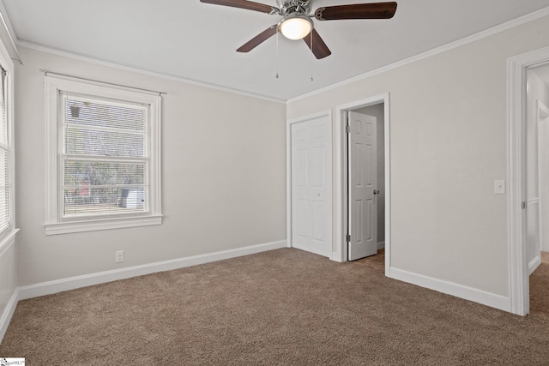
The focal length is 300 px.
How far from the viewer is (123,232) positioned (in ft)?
11.5

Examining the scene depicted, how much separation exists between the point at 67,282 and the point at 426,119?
416cm

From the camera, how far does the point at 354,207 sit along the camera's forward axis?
13.8 ft

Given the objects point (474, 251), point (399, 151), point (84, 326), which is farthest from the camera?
point (399, 151)

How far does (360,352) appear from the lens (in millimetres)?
1987

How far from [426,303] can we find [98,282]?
3416 mm

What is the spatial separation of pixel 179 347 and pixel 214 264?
1.97 meters

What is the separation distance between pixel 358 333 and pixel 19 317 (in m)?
2.78

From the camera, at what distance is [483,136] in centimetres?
274

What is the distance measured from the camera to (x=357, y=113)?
4.23 m

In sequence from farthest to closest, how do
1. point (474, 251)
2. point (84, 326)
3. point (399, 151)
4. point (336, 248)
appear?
point (336, 248) → point (399, 151) → point (474, 251) → point (84, 326)

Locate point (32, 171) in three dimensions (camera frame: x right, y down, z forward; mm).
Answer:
(-2413, -120, 2951)

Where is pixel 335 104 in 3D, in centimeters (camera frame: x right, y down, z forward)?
(86, -110, 415)

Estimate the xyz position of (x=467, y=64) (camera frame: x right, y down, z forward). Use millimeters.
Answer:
(1844, -1134, 2838)

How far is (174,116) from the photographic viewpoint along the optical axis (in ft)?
12.6

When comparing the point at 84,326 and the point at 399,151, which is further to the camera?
the point at 399,151

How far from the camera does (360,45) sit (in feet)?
9.67

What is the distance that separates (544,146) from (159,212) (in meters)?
5.61

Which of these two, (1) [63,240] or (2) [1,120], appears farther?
(1) [63,240]

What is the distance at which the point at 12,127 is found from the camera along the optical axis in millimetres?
2715

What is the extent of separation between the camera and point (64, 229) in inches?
122

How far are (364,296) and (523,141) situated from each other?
76.8 inches

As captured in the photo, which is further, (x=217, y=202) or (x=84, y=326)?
(x=217, y=202)
